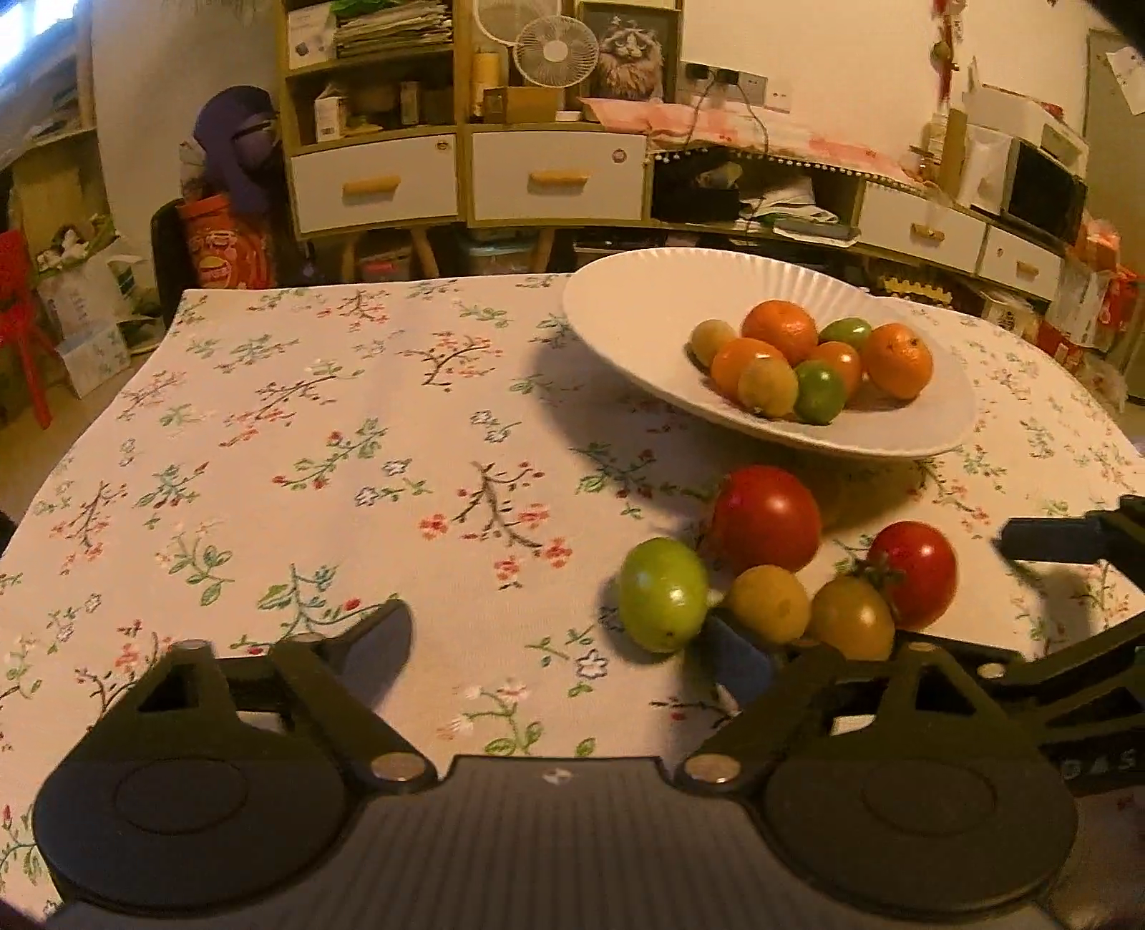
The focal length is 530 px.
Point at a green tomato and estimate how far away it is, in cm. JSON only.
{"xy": [852, 330], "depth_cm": 23.2}
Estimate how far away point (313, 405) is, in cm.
23.5
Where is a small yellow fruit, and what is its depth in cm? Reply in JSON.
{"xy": [769, 599], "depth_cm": 12.6}
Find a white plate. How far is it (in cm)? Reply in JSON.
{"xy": [634, 305], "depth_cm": 26.5}
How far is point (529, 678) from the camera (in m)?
0.143
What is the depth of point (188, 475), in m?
0.199
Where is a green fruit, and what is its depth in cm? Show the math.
Position in the image: (662, 576)
Endpoints: (619, 595), (707, 595)
Size in pixels = 707 − 619 = 88 px
True size ≈ 2.5 cm
Distance from the camera = focal length × true size / size in pixels = 530 × 2.5 / 88 = 15.1 cm
